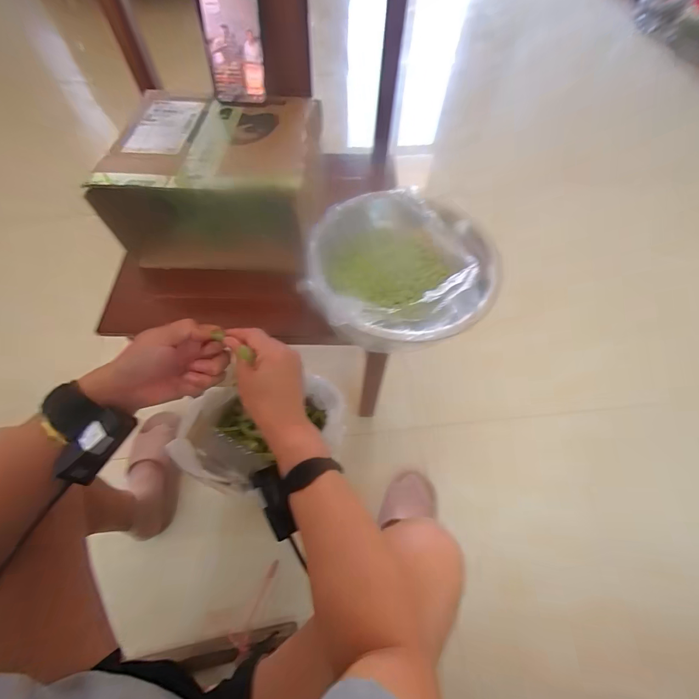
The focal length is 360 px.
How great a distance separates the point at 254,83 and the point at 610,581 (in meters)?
1.02

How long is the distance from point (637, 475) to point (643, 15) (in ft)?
6.73

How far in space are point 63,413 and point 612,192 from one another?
64.74 inches

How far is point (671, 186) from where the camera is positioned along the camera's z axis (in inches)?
48.14

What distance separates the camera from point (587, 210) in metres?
1.25

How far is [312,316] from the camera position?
1.612 feet

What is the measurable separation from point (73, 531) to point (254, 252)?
0.45 metres

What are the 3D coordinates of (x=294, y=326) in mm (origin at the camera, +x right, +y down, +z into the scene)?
(-78, -32, 506)

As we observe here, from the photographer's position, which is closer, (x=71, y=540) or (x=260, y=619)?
(x=71, y=540)

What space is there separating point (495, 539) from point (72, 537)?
29.13 inches

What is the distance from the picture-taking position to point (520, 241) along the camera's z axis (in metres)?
1.24

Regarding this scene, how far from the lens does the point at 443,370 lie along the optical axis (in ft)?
3.12

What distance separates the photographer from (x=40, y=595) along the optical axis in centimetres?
42.3

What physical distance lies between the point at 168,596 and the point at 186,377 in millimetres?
586

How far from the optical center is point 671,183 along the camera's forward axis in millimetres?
1226

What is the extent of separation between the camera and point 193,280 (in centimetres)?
50.8

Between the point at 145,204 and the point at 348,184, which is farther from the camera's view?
the point at 348,184

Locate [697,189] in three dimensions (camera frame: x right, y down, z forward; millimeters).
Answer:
(1150, -529, 1180)

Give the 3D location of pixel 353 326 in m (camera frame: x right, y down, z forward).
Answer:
(0.005, -0.027, 0.429)

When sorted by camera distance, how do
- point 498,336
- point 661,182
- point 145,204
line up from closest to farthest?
1. point 145,204
2. point 498,336
3. point 661,182

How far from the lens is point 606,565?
665 millimetres

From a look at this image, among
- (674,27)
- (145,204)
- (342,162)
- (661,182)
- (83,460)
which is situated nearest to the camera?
(83,460)

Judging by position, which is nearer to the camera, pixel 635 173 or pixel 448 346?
pixel 448 346
